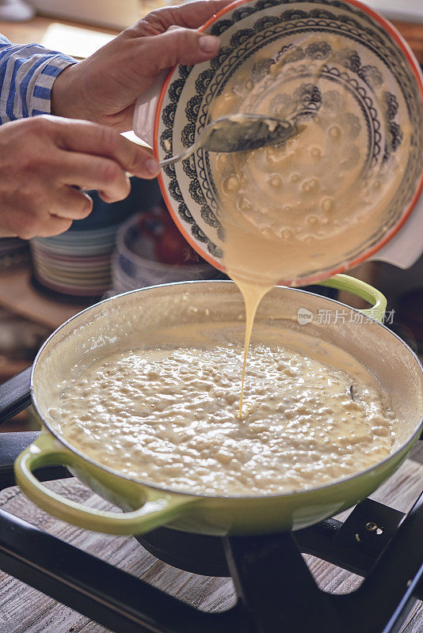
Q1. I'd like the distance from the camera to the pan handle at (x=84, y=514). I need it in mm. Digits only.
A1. 631

